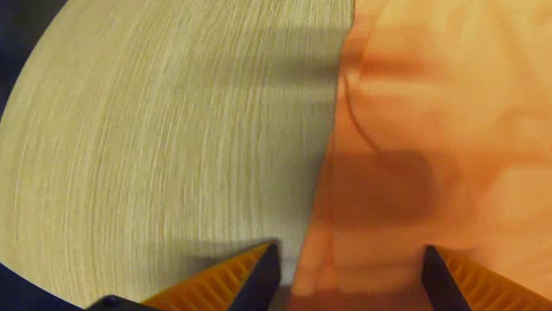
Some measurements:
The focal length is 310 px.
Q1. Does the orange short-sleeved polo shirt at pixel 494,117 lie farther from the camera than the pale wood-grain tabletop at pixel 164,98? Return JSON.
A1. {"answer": false}

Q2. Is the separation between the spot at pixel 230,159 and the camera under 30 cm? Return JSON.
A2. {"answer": true}

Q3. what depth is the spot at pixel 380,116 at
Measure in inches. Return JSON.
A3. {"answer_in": 6.5}

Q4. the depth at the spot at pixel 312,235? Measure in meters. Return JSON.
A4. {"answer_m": 0.156}

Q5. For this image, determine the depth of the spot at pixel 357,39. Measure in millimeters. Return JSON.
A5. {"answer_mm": 189}

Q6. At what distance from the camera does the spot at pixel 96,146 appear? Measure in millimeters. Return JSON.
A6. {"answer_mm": 204}

